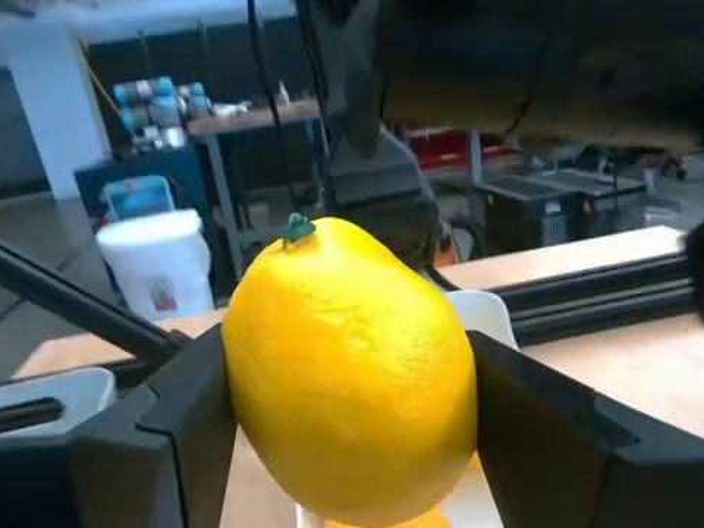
* **farther-by the surface at (627,65) vs the surface at (283,286):** 69 millimetres
* **the yellow lemon @ (349,373) depth value:** 77 millimetres
* **the surface at (590,273) depth value:** 450 millimetres
